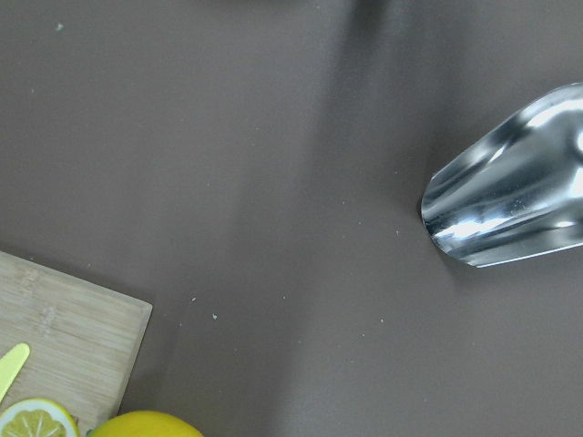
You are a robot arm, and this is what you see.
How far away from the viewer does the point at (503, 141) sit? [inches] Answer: About 11.1 in.
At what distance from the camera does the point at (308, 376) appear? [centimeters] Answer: Approximately 30.0 cm.
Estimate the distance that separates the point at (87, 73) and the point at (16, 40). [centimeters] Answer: Approximately 6.3 cm.
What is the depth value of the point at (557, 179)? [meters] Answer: I'd say 0.281 m.
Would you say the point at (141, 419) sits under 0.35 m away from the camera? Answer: yes
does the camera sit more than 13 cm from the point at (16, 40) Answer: yes
